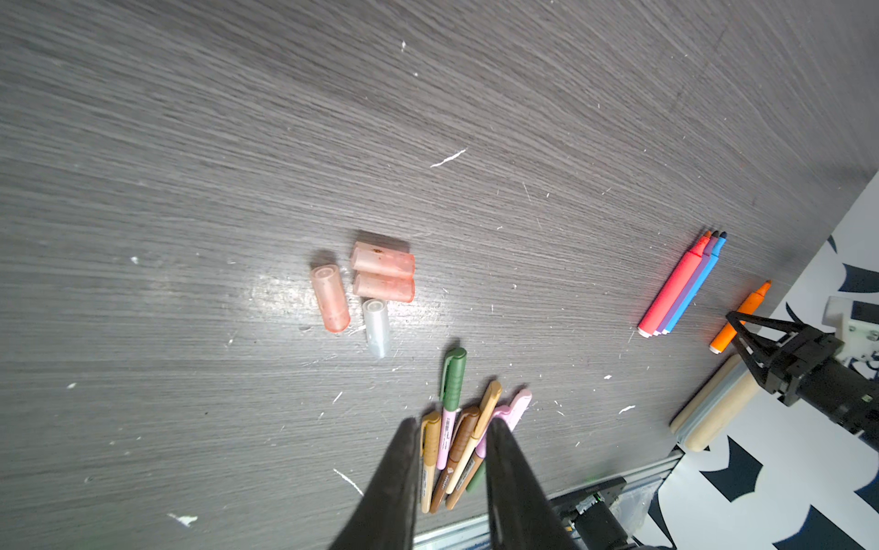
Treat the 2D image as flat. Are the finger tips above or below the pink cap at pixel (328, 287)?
The finger tips appear below the pink cap at pixel (328, 287) in the 2D image.
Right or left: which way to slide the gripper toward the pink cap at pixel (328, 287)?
Left, I think.
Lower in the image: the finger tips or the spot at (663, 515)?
In the image, the spot at (663, 515) appears lower than the finger tips.
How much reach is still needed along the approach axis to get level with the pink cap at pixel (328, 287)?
About 8.6 cm, forward only.
